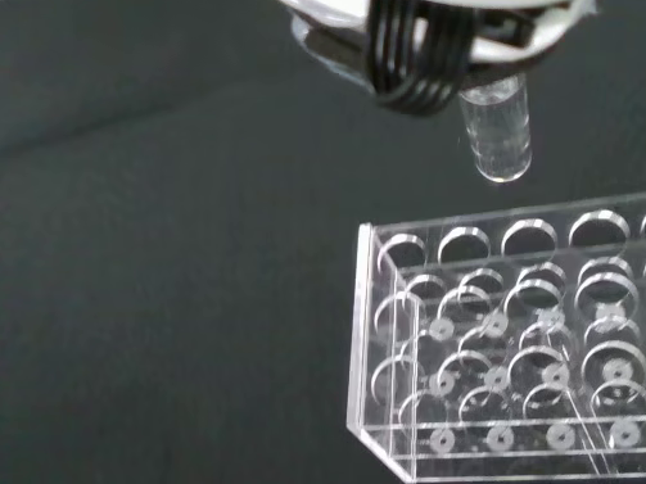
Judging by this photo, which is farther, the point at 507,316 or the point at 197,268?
the point at 197,268

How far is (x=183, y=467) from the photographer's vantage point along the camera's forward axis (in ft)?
1.208

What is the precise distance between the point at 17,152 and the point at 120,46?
0.322 feet

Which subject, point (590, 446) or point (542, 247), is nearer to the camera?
point (590, 446)

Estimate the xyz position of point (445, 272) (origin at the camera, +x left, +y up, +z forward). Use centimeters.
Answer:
(-5.5, -1.4, 35.6)

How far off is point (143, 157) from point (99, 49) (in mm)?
116

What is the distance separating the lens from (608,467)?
30.2cm

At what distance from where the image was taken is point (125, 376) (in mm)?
404

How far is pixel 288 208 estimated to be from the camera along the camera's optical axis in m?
0.419

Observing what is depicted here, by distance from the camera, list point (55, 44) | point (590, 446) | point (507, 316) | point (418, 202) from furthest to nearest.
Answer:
point (55, 44) > point (418, 202) > point (507, 316) > point (590, 446)

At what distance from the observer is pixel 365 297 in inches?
11.62

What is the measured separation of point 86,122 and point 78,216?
0.074 metres

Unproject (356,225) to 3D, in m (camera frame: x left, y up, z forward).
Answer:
(-0.017, 0.009, 0.398)

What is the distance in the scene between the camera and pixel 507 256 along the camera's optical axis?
0.354 m

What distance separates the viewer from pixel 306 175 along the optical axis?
0.425 metres

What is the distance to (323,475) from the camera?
342 mm

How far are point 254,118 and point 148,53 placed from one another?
0.114m

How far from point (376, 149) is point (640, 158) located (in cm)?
13.1

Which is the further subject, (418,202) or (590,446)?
(418,202)

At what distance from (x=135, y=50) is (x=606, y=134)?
31.7 centimetres

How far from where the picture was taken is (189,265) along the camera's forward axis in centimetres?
42.5

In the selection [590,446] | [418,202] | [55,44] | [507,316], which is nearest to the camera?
[590,446]

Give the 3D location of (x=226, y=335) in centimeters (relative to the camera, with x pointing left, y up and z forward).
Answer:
(4.8, -4.7, 39.4)
